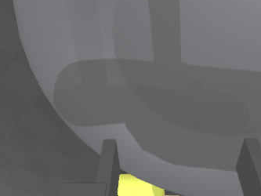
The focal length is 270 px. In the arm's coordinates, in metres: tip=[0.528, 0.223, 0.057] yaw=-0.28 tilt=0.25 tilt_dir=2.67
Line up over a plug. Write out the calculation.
Plug: at (141, 193)
Where the gripper would land: (196, 74)
Gap right in the image: about -0.033 m
Gap up in the image: about -0.108 m
Image right, in the arm's axes = (cos(yaw), sin(yaw)) = (cos(-0.28), sin(-0.28)) = (0.961, -0.276)
Image up, in the arm's axes = (-sin(yaw), cos(yaw)) = (0.276, 0.961)
Move = gap right * image right + gap up * image up = -0.033 * (0.961, -0.276) + (-0.108) * (0.276, 0.961) = (-0.062, -0.095) m
Target = tip + move = (0.528, 0.223) + (-0.062, -0.095) = (0.466, 0.128) m
Distance to move = sqrt((-0.062)^2 + (-0.095)^2) = 0.113 m
Lined up before moving (within 0.02 m)? 0.113 >= 0.02, so no
